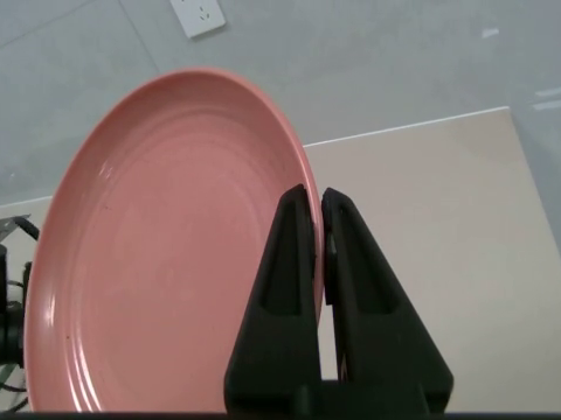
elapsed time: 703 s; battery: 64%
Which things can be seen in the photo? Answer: A pink plate, black gripper fingers, a pale flat surface, a grey panel, a white outlet-like fixture and some dark cables at the left edge.
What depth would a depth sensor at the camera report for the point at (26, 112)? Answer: 36.6 in
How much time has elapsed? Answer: The elapsed time is 703 s.
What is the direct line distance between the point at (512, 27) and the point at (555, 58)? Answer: 3.2 in
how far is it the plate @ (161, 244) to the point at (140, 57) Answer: 27.1 in
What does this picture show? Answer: A gripper with dark fingers holds a round dish by its rim above a pale surface, with a grey wall or panel behind.
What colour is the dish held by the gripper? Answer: Salmon pink
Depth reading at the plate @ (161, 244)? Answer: 6.6 in
